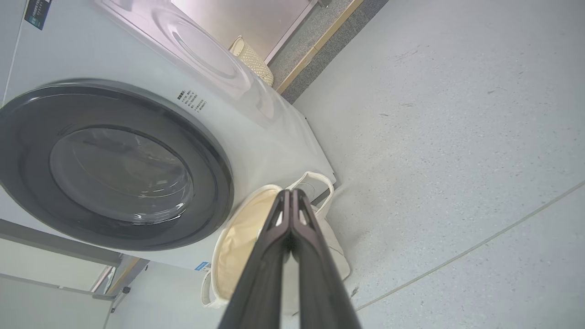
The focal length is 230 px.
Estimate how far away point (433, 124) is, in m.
0.555
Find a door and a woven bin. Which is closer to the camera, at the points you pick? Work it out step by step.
Door: pixel (210, 173), depth ≈ 50.5 cm
Woven bin: pixel (254, 57), depth ≈ 107.0 cm
Compare the depths: 50.5 < 107.0
Answer: door
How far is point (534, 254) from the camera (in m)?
0.319
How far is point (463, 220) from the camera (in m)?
0.413
